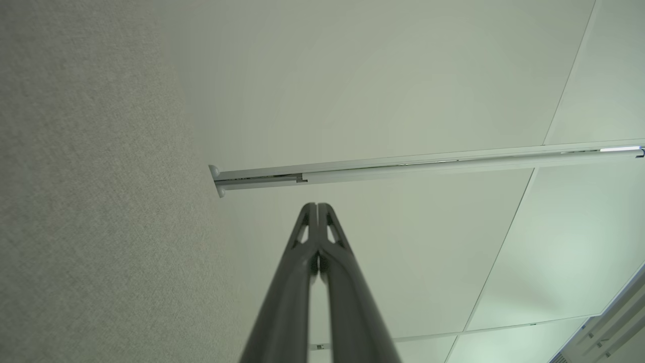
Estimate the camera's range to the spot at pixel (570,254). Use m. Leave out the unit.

1.108

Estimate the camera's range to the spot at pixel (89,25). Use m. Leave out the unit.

0.175

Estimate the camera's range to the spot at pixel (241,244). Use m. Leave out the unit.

0.860

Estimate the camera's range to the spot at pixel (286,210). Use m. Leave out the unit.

0.810

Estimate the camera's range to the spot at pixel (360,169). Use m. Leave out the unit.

0.770

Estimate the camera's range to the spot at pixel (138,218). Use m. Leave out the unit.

0.205

